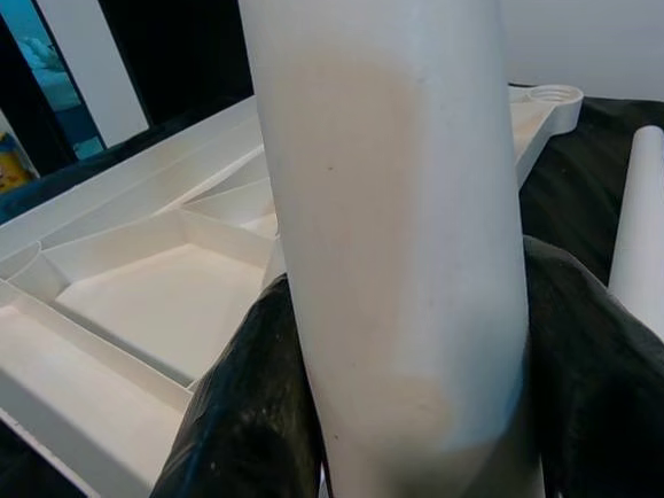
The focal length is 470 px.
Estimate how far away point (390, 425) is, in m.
0.060
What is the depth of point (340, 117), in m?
0.057
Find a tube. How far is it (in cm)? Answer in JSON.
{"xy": [375, 44], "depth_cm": 5.5}
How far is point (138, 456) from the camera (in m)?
0.201
